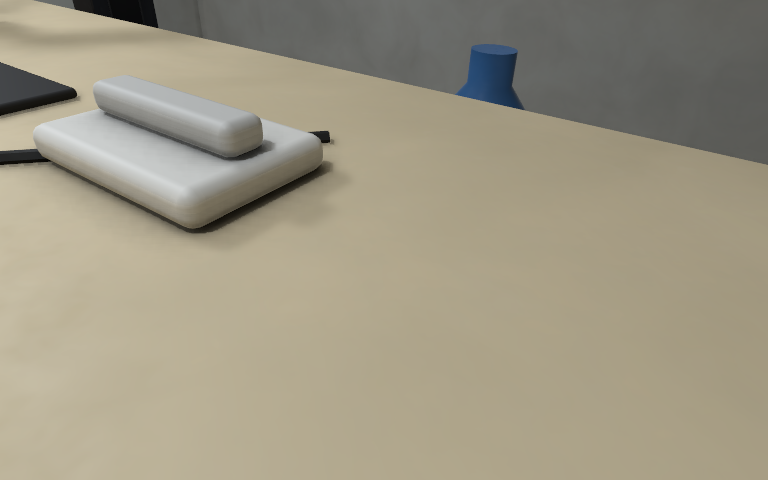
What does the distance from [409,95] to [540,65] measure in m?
2.86

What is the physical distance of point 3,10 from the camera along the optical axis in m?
1.25

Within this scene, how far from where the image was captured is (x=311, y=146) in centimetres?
51.6

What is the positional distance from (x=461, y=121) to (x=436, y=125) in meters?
0.04

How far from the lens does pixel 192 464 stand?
0.25 meters

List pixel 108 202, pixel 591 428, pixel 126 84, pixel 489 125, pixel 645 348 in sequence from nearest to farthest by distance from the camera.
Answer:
pixel 591 428 → pixel 645 348 → pixel 108 202 → pixel 126 84 → pixel 489 125

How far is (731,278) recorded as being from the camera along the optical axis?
1.324 ft

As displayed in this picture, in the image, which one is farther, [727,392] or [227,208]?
[227,208]

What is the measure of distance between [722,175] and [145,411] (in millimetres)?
616

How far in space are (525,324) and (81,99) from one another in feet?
2.26

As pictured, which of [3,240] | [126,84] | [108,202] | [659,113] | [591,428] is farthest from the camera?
[659,113]

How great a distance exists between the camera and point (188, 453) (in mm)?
258

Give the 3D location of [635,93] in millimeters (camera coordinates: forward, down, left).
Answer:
(3058, -890, -1528)

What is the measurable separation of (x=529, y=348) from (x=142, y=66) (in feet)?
2.72

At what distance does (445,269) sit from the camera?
1.313 ft

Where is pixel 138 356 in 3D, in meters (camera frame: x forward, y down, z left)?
(0.312, 0.072, 0.152)

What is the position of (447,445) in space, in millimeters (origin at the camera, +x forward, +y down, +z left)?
(267, 109, -34)

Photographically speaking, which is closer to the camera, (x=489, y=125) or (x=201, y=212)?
(x=201, y=212)

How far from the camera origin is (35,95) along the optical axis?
67.4cm

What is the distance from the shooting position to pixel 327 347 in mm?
324

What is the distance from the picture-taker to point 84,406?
0.28m

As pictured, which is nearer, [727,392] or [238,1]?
[727,392]

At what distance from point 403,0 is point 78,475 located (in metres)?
3.89
